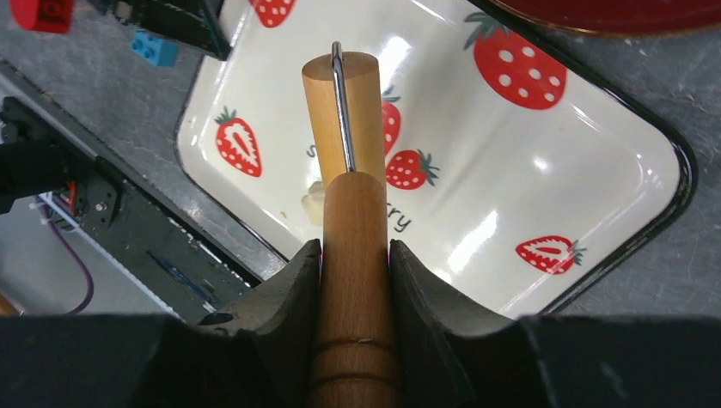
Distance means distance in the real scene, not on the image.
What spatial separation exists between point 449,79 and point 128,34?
0.322 m

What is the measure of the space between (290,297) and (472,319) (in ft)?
0.135

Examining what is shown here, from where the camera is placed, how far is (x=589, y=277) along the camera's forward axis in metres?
0.268

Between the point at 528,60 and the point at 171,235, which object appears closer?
the point at 528,60

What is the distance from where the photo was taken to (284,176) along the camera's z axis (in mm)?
343

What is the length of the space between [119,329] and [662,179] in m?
0.297

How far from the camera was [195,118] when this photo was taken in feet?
1.145

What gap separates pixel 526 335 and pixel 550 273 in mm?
281

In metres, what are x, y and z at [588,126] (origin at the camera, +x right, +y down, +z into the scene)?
(0.150, -0.051, 0.243)

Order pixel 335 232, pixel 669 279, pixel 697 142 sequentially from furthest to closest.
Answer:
1. pixel 669 279
2. pixel 697 142
3. pixel 335 232

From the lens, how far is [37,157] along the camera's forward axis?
0.415 meters

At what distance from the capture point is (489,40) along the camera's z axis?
0.815 feet

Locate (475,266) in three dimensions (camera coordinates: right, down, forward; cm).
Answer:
(9.3, 5.1, 29.9)

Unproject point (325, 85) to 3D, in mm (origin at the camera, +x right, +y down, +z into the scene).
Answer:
(-17, -57, 179)

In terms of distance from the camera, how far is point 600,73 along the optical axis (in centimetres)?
23.5

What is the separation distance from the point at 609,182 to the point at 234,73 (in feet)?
1.017

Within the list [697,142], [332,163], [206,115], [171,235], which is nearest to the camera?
[332,163]

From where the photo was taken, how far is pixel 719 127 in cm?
22.1

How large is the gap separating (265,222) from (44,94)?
1.097ft

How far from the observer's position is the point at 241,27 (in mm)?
316

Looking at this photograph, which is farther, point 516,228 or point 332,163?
point 516,228

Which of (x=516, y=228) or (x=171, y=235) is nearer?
(x=516, y=228)

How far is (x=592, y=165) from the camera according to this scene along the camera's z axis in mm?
248
